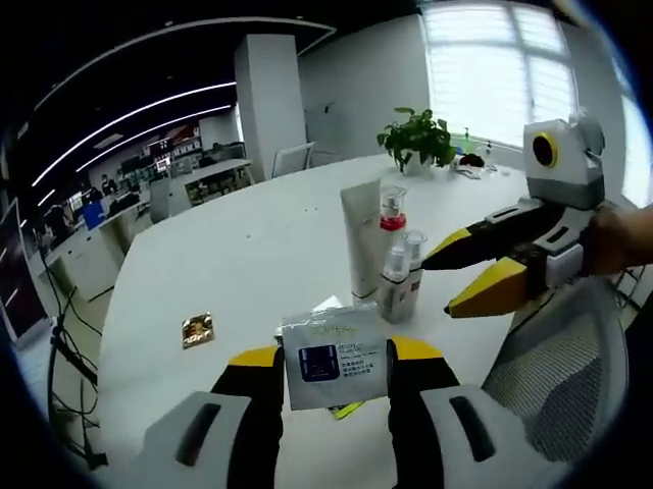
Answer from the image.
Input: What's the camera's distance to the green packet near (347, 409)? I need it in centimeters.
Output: 19.0
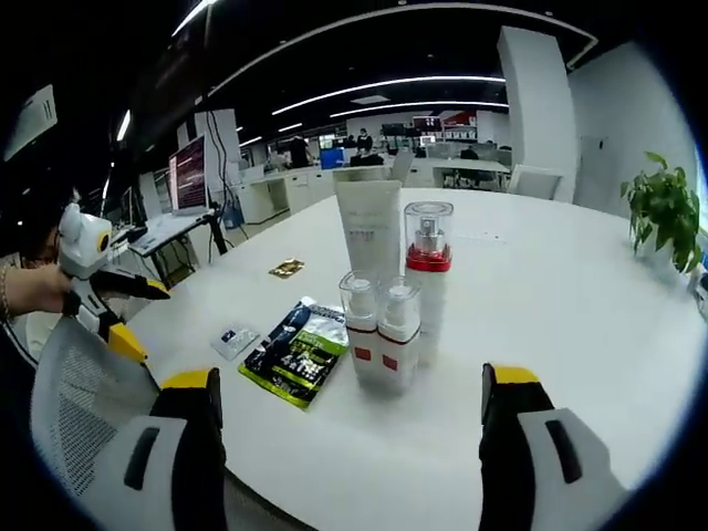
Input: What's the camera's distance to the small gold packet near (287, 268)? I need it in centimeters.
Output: 49.7
